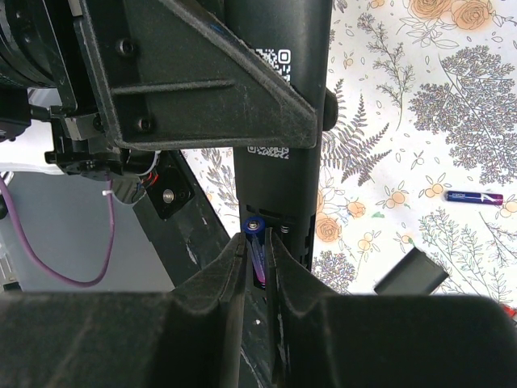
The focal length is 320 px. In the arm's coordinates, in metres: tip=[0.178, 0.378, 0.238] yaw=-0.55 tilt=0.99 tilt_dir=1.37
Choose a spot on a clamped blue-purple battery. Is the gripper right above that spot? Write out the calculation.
Clamped blue-purple battery: pixel (254, 226)
Going straight down, the gripper lands at: (255, 238)
Gap right in the picture ≈ 0.001 m
Gap up in the picture ≈ 0.006 m
Picture right, in the arm's axes = (cos(yaw), sin(yaw)) = (cos(-0.55), sin(-0.55)) = (0.853, -0.523)
Picture up, in the arm's axes = (-sin(yaw), cos(yaw)) = (0.523, 0.853)
Move = gap right * picture right + gap up * picture up = 0.001 * (0.853, -0.523) + 0.006 * (0.523, 0.853) = (0.004, 0.005) m
New position = tip + move = (0.178, 0.378) + (0.004, 0.005) = (0.182, 0.383) m
Length of the move = sqrt(0.004^2 + 0.005^2) = 0.006 m
Lined up (within 0.02 m)? 0.006 < 0.02, so yes
